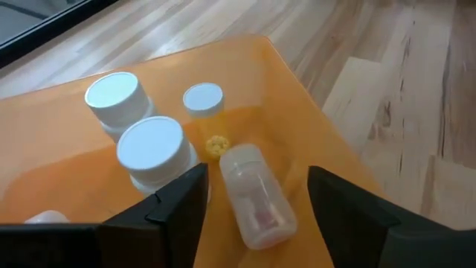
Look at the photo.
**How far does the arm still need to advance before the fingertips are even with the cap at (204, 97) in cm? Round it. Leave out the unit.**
7

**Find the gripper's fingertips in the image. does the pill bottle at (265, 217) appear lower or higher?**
lower

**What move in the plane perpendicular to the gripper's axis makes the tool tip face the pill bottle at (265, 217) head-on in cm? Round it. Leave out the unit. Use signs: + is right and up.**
1, -4

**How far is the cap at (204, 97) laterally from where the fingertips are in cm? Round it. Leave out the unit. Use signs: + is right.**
-4

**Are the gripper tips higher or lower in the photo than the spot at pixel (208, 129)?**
lower

